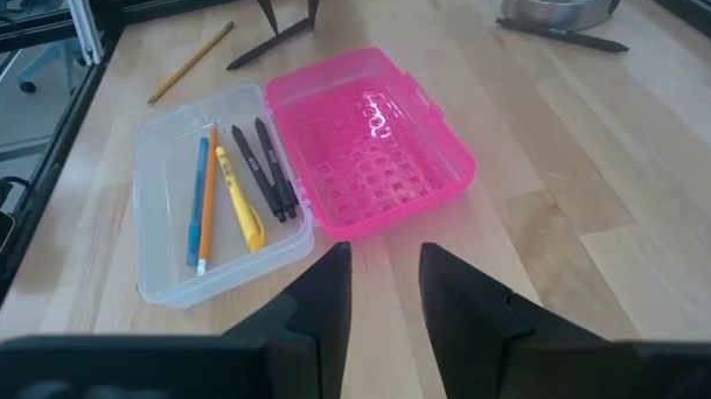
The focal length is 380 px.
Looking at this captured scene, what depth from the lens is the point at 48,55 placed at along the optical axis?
2.511m

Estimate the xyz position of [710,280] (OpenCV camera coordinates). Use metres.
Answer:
(0.234, 0.054, 0.249)

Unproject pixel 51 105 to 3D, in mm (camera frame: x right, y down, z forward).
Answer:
(-1753, -543, 2143)

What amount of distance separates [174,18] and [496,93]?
53.3cm

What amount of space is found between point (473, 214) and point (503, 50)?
0.237 meters

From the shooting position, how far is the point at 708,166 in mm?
303

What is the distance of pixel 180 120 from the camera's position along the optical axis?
390mm

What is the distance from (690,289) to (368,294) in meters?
0.212

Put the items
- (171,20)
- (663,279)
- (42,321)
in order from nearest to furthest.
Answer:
(663,279) < (42,321) < (171,20)

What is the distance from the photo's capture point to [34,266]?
13.18 inches

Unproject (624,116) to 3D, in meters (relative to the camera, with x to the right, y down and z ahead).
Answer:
(0.248, -0.077, 0.348)

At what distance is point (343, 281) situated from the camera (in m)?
0.081

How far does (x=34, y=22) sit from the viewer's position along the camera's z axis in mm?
606

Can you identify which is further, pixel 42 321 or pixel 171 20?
pixel 171 20

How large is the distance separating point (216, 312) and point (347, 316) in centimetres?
22.7

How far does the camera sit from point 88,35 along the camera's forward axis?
538mm

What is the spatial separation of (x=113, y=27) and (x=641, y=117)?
0.729 meters

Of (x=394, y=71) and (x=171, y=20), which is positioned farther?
(x=171, y=20)

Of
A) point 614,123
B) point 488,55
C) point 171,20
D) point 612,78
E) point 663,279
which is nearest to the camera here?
point 663,279

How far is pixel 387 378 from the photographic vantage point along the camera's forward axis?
0.783 ft

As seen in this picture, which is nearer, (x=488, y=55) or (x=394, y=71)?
(x=394, y=71)

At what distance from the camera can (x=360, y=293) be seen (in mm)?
277

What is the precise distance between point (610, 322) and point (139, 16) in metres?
0.743
